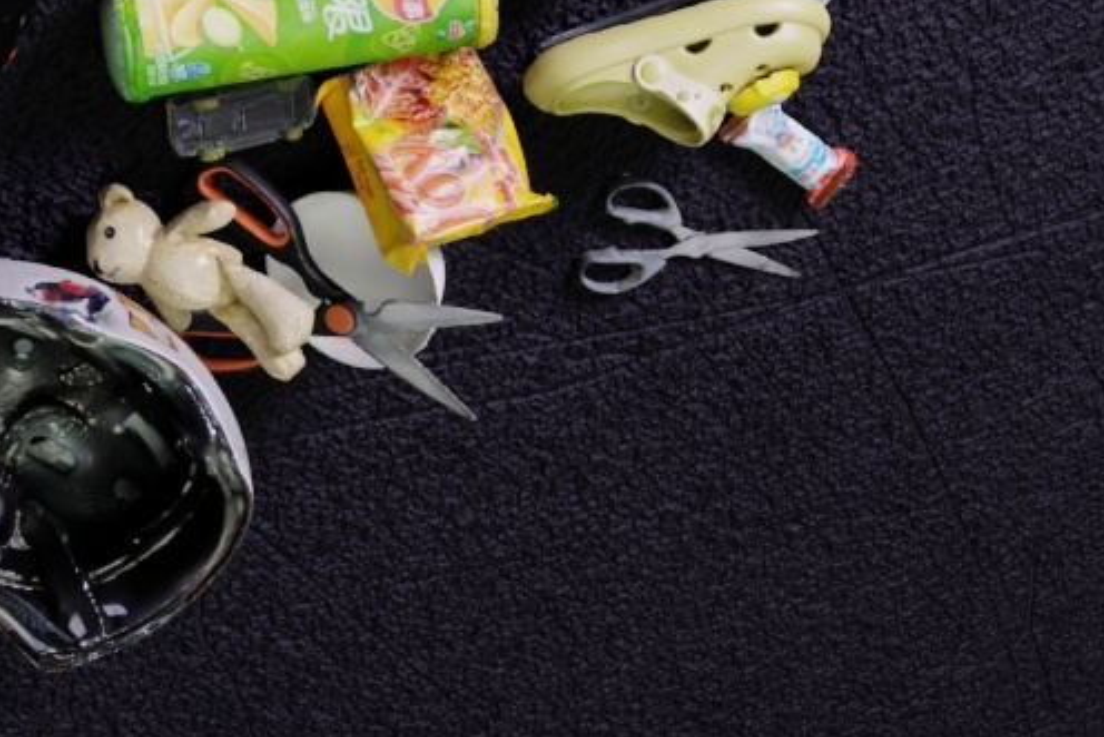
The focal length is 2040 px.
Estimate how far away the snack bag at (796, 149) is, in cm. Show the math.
Edges: (734, 119), (836, 192)
Physical size ≈ 8.2 cm
Apparent size = sqrt((836 - 734)^2 + (192 - 119)^2) = 125 px
Depth = focal length * physical size / apparent size = 2040 * 8.2 / 125 = 133.8 cm
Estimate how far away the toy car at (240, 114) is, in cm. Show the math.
Edges: (167, 134), (315, 107)
Physical size ≈ 8.9 cm
Apparent size = sqrt((315 - 167)^2 + (134 - 107)^2) = 150 px
Depth = focal length * physical size / apparent size = 2040 * 8.9 / 150 = 121.0 cm
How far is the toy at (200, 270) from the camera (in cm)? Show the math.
Edges: (95, 215), (313, 325)
Physical size ≈ 14.4 cm
Apparent size = sqrt((313 - 95)^2 + (325 - 215)^2) = 244 px
Depth = focal length * physical size / apparent size = 2040 * 14.4 / 244 = 120.4 cm
